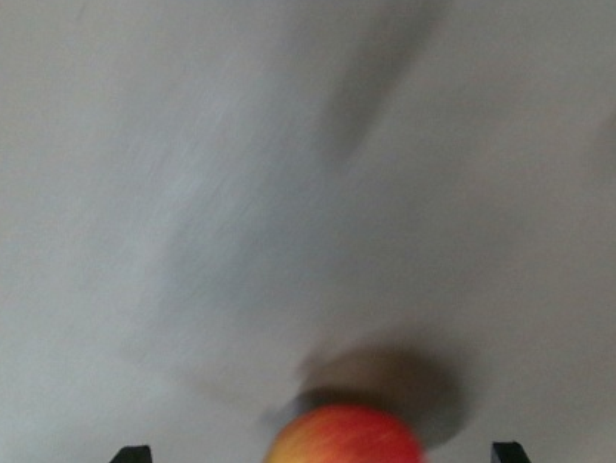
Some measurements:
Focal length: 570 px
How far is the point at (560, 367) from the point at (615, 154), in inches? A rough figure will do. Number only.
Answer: 4
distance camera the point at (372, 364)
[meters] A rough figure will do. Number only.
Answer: 0.26
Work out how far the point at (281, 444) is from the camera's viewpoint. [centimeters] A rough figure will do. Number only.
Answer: 24
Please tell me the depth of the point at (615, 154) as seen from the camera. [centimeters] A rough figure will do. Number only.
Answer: 18
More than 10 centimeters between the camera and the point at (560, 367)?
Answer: yep
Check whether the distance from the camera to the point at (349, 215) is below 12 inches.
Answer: yep
